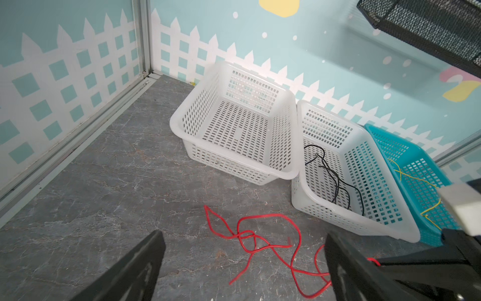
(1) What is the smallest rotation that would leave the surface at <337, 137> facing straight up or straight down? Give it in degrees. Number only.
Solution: 77
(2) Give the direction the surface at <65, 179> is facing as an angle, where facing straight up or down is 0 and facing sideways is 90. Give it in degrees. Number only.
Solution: 0
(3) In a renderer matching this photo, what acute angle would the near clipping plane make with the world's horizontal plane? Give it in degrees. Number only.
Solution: 45
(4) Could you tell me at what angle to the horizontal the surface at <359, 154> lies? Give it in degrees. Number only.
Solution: 76
